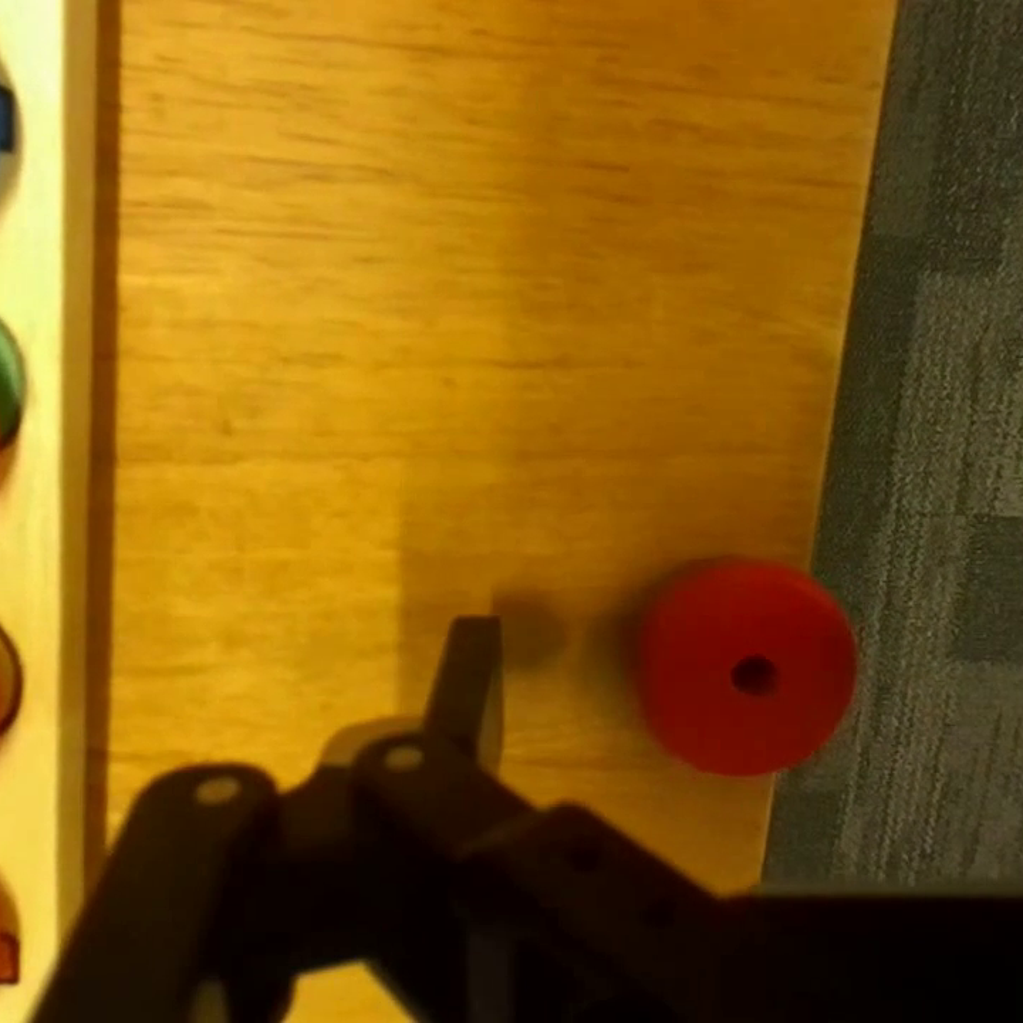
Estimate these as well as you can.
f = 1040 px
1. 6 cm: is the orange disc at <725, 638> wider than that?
No
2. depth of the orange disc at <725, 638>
About 16.6 cm
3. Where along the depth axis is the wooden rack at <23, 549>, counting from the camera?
About 15.2 cm
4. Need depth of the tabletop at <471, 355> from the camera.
About 16.1 cm
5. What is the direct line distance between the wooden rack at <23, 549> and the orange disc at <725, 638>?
About 10.6 cm
